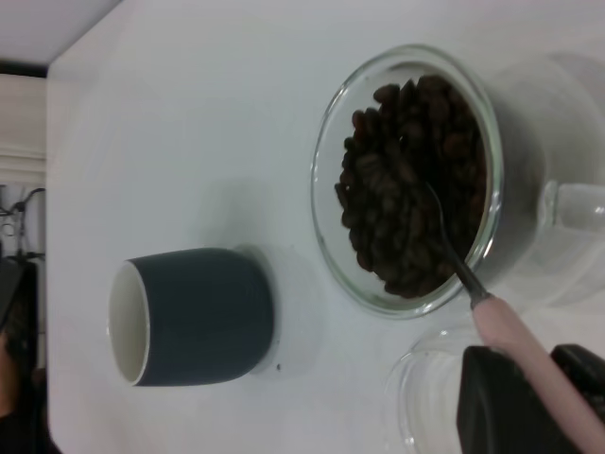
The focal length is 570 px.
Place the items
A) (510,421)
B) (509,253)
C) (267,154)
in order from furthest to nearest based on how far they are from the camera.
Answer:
1. (267,154)
2. (509,253)
3. (510,421)

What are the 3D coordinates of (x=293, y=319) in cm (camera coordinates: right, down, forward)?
(-0.3, 5.6, 36.8)

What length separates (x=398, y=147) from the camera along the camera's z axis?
7.72 inches

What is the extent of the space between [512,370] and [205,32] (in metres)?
0.42

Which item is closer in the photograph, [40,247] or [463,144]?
[463,144]

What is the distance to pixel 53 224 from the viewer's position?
35.68 inches

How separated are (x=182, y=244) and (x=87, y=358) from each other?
0.35m

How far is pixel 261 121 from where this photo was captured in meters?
0.40

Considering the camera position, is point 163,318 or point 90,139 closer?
point 163,318

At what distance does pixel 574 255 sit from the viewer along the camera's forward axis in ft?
0.70

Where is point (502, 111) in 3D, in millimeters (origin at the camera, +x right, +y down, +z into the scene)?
(86, -51, 242)

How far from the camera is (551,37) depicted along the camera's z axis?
8.82 inches

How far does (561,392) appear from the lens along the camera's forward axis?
11.7 cm

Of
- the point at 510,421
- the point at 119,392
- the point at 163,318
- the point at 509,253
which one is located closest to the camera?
the point at 510,421

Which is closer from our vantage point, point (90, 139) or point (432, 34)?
point (432, 34)

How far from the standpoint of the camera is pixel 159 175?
550mm

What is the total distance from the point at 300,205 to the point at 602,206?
0.19 m

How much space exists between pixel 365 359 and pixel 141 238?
1.149 feet

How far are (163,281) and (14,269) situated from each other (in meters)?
1.29

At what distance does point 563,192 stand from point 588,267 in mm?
30

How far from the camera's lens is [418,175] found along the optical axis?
0.19 metres

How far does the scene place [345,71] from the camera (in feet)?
1.05

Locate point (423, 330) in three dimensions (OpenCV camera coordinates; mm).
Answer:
(60, 47, 277)
